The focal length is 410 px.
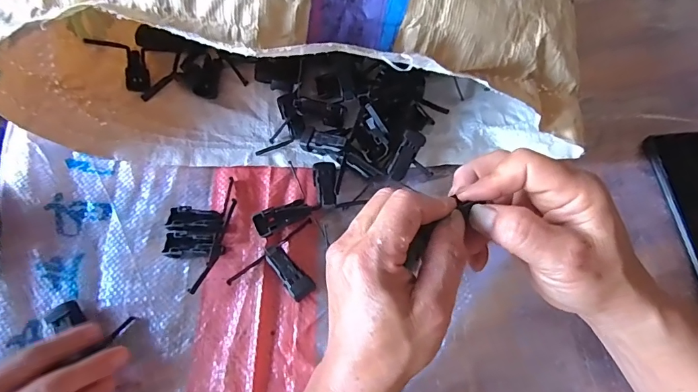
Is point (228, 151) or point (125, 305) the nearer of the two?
point (125, 305)

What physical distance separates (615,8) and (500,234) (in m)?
0.36

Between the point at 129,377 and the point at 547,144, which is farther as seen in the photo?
the point at 547,144

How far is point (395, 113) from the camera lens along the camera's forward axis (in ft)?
1.24

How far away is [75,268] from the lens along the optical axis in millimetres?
341

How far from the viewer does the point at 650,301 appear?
23.5cm

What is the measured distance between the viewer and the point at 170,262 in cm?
34.3

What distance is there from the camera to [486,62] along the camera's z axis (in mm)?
304

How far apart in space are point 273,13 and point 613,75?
1.154ft

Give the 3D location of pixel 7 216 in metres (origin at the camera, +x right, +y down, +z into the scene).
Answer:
(-0.303, 0.018, 0.363)

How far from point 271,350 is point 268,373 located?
0.02 metres

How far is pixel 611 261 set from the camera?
0.23 m

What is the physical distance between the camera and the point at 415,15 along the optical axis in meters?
0.28

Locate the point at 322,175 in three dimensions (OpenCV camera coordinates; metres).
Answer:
(-0.023, -0.018, 0.355)

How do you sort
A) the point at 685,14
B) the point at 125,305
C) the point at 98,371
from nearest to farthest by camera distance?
the point at 98,371 < the point at 125,305 < the point at 685,14

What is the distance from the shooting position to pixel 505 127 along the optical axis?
37.9 cm

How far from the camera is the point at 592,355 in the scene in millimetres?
308

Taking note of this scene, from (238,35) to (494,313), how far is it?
0.895ft

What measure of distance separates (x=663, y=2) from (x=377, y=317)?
0.48 meters

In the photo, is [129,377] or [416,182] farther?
[416,182]

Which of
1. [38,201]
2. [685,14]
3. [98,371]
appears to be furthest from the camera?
[685,14]

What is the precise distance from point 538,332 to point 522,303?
0.92 inches

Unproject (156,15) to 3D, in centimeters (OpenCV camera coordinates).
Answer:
(-12.5, -11.8, 26.6)
